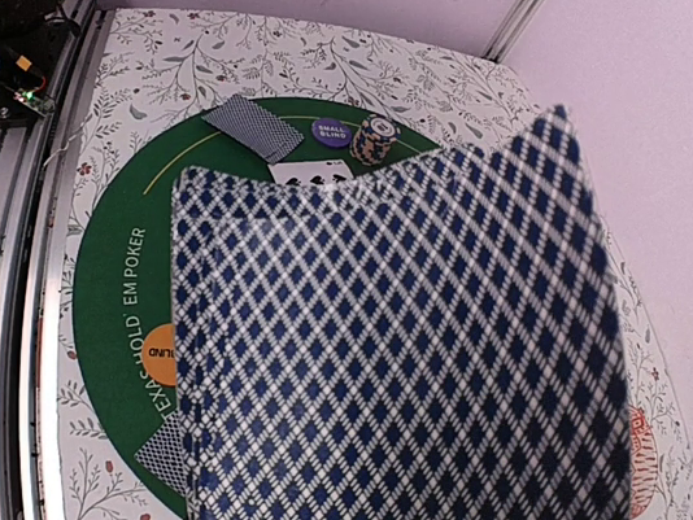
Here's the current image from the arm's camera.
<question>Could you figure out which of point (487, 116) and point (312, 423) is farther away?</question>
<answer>point (487, 116)</answer>
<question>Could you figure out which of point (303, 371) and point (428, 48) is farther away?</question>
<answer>point (428, 48)</answer>
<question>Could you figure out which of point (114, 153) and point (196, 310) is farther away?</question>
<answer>point (114, 153)</answer>
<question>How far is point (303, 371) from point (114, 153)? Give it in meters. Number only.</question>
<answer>0.400</answer>
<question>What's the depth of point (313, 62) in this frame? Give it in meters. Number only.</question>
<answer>0.551</answer>
